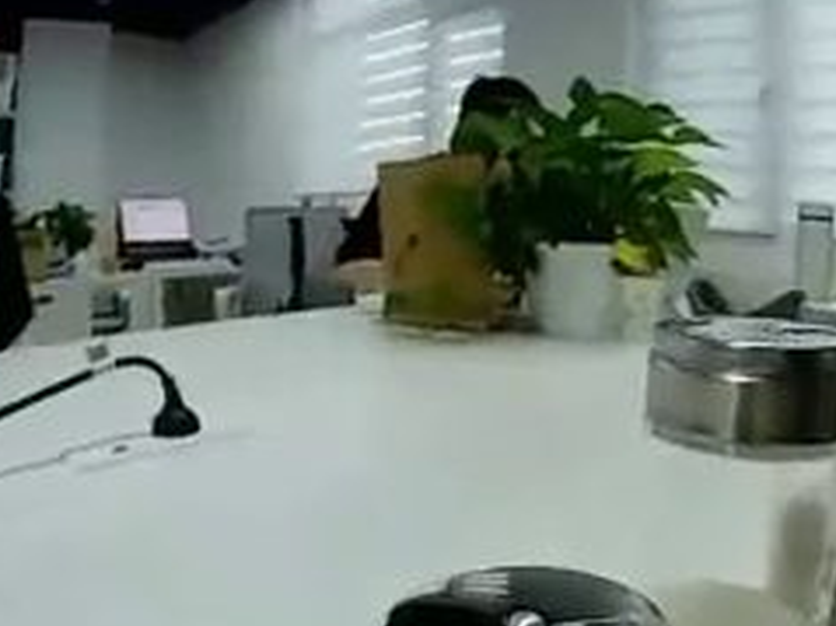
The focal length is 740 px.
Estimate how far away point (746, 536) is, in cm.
16.0
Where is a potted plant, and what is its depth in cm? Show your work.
Location: (596, 183)
Endpoints: (485, 243), (702, 173)
Span in the image = √((702 - 485)² + (243 - 173)²) = 228 px
Actual span ≈ 31.2 cm
Distance from the camera = focal length · actual span / span in the image = 740 · 31.2 / 228 = 101.3 cm
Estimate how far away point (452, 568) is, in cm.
31.2
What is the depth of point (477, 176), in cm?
97.2
